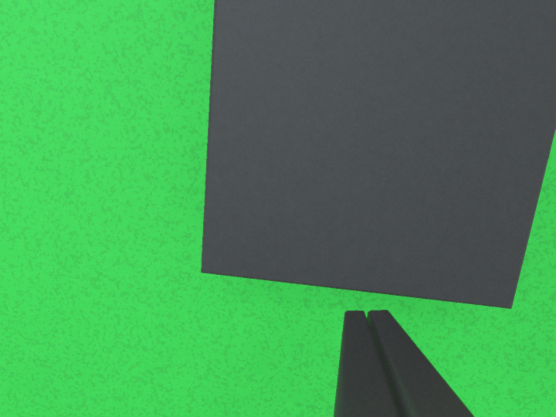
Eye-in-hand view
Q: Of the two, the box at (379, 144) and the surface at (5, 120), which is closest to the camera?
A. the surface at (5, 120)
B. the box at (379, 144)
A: B
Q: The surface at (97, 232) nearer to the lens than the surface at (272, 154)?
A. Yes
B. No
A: B
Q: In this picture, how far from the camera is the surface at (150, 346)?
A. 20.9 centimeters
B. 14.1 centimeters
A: B
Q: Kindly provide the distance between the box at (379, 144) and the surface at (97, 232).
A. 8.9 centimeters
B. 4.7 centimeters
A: A
